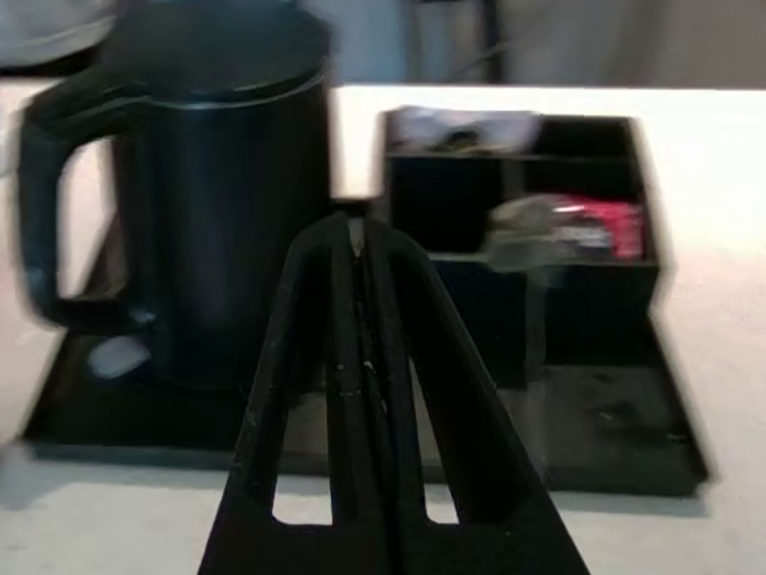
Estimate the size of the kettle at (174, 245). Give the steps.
Physical size ≈ 21.0 cm
Endpoints: (174, 0), (174, 384)
Size in pixels = 384 - 0 = 384 px
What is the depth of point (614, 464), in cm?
46.6
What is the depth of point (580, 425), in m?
0.49
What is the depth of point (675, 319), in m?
0.55
